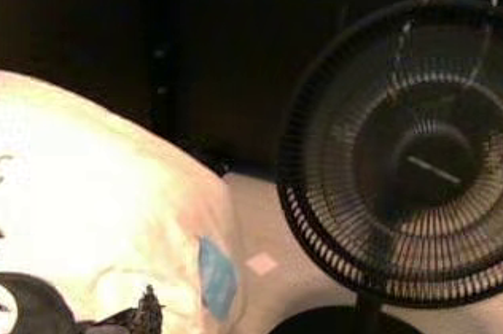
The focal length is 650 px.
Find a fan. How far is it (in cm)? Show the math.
Position in the image: (438, 161)
Edges: (279, 163), (495, 292)
Size in pixels = √((495 − 279)² + (292 − 163)²) = 252 px
True size ≈ 27.4 cm
Depth = focal length × true size ÷ size in pixels = 650 × 27.4 ÷ 252 = 70.7 cm
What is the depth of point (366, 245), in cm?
72.1
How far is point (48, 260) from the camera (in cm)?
53.4
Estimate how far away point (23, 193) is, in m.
0.59
